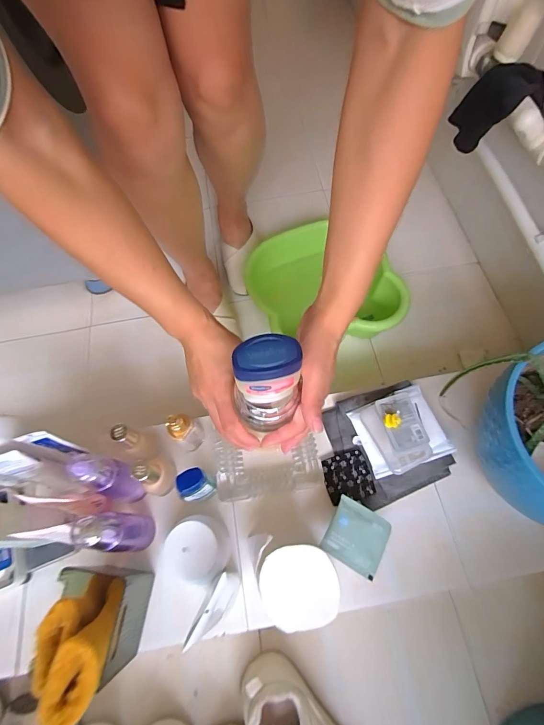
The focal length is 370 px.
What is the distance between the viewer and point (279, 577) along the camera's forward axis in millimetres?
389

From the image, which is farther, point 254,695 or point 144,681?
point 144,681

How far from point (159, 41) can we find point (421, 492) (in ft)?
2.054

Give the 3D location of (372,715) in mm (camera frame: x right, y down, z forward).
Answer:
(132, 464, 483)

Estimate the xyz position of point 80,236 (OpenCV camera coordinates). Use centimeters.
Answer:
(-15.9, -10.4, 30.4)

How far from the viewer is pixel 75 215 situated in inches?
11.69

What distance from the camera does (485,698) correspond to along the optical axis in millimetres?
501

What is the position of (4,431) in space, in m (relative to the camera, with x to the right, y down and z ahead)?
(-0.319, 0.082, 0.438)

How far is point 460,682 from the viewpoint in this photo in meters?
0.508

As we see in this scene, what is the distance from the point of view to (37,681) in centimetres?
33.5

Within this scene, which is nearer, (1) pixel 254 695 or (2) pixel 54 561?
(1) pixel 254 695

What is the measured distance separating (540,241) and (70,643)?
0.793m

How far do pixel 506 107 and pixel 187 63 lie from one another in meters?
0.457

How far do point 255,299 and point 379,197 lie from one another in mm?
416

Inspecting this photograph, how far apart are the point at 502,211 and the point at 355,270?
1.758 feet

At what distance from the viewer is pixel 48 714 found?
31.9 cm

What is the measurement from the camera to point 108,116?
0.350 metres

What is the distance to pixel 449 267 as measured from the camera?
801 mm

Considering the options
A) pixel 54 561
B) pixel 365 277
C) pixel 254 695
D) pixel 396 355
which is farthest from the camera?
pixel 396 355

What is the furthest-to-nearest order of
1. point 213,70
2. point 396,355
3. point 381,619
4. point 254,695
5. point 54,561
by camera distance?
point 396,355 > point 381,619 > point 54,561 > point 254,695 > point 213,70

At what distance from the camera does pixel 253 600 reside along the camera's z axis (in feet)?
1.563

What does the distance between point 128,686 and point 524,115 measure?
988 mm

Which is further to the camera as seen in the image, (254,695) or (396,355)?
(396,355)
